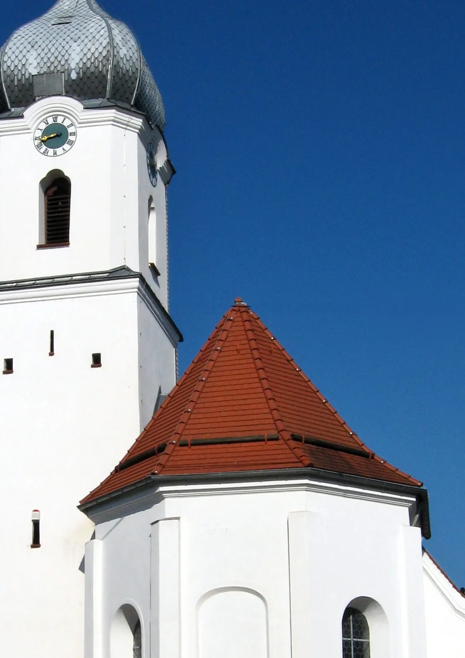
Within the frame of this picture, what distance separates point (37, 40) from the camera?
1129 inches

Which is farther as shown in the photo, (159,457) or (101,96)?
(101,96)

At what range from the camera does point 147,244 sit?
28.3 m

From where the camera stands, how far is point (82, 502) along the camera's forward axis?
75.7 feet

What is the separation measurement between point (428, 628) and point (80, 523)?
7201mm

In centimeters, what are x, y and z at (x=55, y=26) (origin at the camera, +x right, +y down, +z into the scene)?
(-415, -710, 2891)

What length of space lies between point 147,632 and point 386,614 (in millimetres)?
4097

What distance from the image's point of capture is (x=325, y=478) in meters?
20.6

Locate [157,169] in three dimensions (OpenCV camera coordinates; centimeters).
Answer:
(-181, -384, 2973)

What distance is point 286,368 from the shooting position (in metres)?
23.7

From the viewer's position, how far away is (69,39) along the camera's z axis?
28.5m

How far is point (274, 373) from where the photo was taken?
23.0 m

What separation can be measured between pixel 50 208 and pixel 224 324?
5892 millimetres

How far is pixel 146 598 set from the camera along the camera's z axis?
67.9 ft

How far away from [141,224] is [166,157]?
3.31 metres

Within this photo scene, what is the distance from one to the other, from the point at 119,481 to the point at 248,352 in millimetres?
3437

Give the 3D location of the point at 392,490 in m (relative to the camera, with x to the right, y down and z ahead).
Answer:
(2.83, 2.86, 21.80)

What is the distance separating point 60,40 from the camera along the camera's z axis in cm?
2858

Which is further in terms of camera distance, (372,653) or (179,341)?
(179,341)

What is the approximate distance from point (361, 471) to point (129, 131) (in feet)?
34.4
